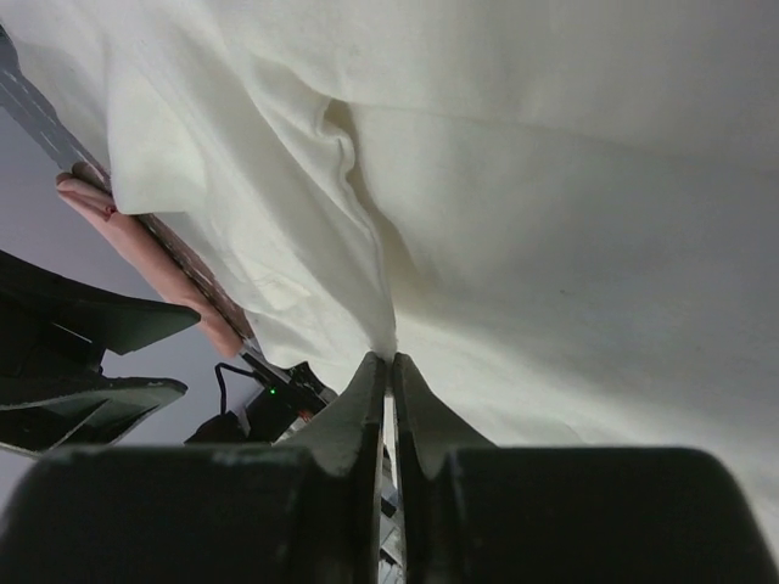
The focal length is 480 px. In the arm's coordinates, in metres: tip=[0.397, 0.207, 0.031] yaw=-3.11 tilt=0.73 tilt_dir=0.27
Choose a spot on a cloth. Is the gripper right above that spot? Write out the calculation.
Cloth: at (517, 194)
Going straight down, the gripper lands at: (429, 315)
Offset right in the picture ≈ 0.017 m
Offset up in the picture ≈ 0.068 m
Picture right, in the arm's axes = (cos(yaw), sin(yaw)) = (cos(-3.11), sin(-3.11)) = (-1.000, -0.032)
Picture up, in the arm's axes = (-sin(yaw), cos(yaw)) = (0.032, -1.000)
Move = offset right × picture right + offset up × picture up = 0.017 × (-1.000, -0.032) + 0.068 × (0.032, -1.000) = (-0.015, -0.069) m
Target = tip + move = (0.397, 0.207) + (-0.015, -0.069) = (0.382, 0.138) m
Length of the move = √((-0.015)² + (-0.069)²) = 0.071 m
Lined up (within 0.02 m)? 0.071 ≥ 0.02, so no
